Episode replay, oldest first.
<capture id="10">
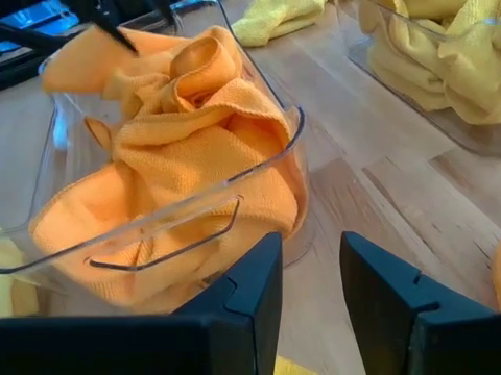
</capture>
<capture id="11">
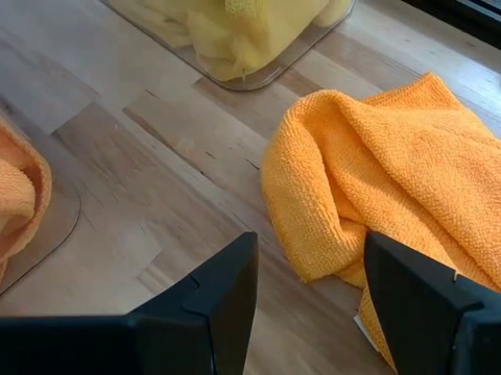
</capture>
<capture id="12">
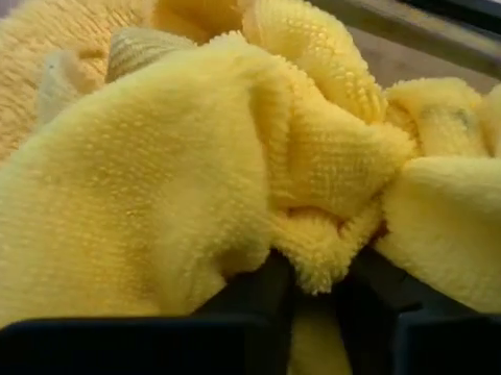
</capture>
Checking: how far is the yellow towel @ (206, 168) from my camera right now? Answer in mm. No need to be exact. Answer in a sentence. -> Measured from the camera, the yellow towel @ (206, 168) is 69 mm away.
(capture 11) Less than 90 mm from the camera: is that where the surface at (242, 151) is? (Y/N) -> N
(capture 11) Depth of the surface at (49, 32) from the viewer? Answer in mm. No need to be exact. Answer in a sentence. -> Seen from the camera, the surface at (49, 32) lies at a depth of 284 mm.
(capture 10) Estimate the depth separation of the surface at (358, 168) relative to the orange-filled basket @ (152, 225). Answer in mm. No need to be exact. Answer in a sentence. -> Seen from the camera, the surface at (358, 168) lies further off than the orange-filled basket @ (152, 225) by about 116 mm.
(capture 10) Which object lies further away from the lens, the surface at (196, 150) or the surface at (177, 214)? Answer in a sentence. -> Out of the surface at (196, 150) and the surface at (177, 214), the one further from the camera is the surface at (196, 150).
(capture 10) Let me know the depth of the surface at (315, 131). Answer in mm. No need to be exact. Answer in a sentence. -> The distance between the lens and the surface at (315, 131) is 317 mm.
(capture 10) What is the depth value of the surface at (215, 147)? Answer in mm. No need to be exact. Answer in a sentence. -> The camera sees the surface at (215, 147) at a depth of 221 mm.
